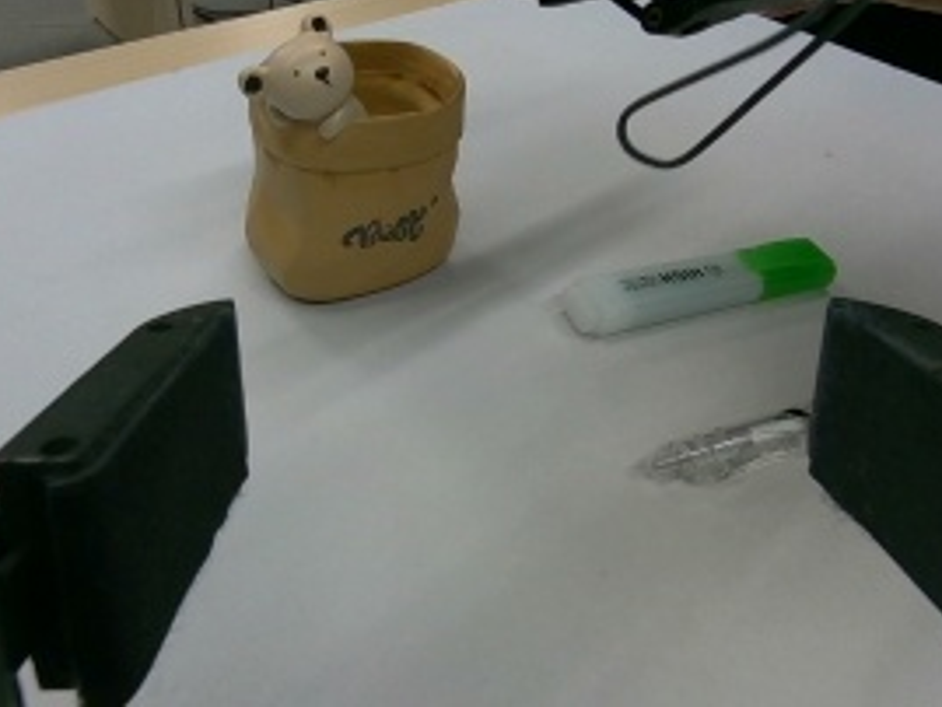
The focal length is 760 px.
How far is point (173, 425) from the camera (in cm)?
8.0
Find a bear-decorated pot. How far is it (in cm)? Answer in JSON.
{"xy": [355, 173], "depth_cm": 25.8}
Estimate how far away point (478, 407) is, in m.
0.261
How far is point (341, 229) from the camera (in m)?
0.269
